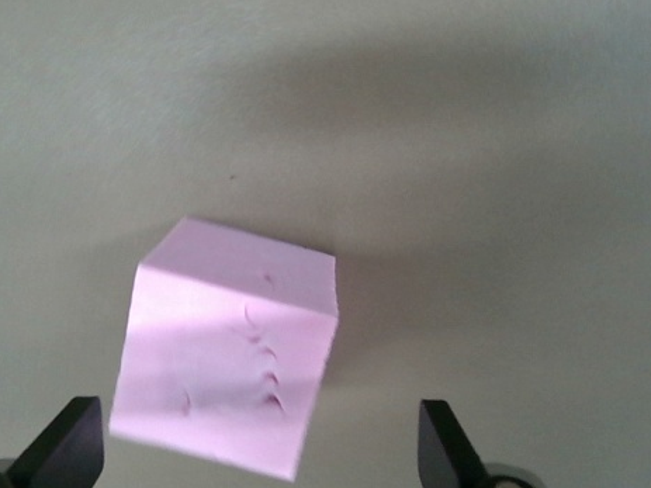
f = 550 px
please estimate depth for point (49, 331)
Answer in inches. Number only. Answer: 9.1
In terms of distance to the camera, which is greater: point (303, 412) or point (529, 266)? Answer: point (529, 266)
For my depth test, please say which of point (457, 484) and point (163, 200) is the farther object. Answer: point (163, 200)
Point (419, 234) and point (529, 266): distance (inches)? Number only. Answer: 1.8
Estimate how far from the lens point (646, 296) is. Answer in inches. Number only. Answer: 8.9
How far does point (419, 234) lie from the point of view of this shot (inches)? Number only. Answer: 8.6
